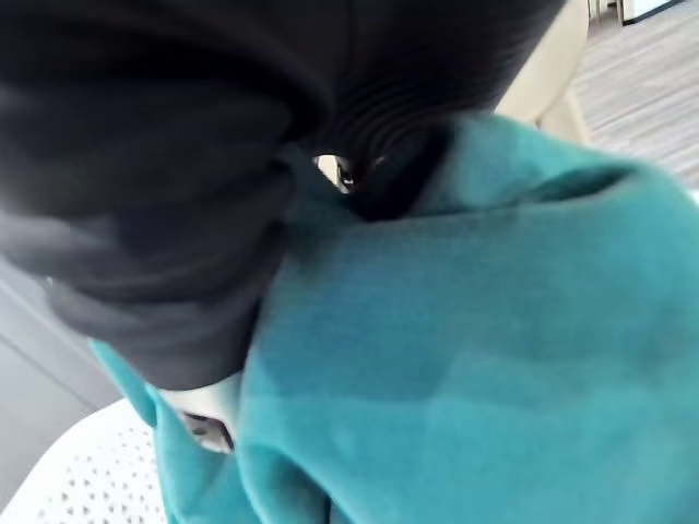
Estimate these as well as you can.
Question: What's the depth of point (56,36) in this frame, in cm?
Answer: 3.2 centimeters.

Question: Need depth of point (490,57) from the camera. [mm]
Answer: 62 millimeters.

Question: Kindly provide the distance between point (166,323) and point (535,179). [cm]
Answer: 7.0 centimeters.

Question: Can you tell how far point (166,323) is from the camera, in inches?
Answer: 2.3 inches.

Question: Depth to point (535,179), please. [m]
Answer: 0.059 meters.

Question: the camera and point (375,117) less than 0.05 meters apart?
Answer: No.

